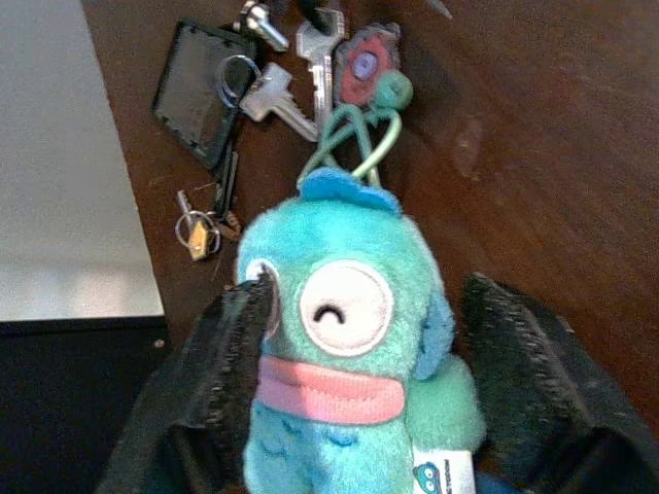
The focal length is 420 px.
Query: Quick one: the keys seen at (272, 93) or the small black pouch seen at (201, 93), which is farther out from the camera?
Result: Checking the small black pouch seen at (201, 93) against the keys seen at (272, 93), the farther from the camera turns out to be the small black pouch.
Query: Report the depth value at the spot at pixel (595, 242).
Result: The z-distance from the camera to the spot at pixel (595, 242) is 9.5 centimeters.
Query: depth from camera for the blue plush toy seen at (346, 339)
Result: The blue plush toy seen at (346, 339) has a depth from the camera of 10.3 centimeters.
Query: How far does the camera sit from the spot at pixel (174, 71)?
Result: The z-distance from the camera to the spot at pixel (174, 71) is 23.3 centimeters.
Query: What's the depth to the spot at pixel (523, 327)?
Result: The spot at pixel (523, 327) has a depth from the camera of 8.2 centimeters.
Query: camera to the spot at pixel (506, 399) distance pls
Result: The camera sees the spot at pixel (506, 399) at a depth of 8.4 centimeters.
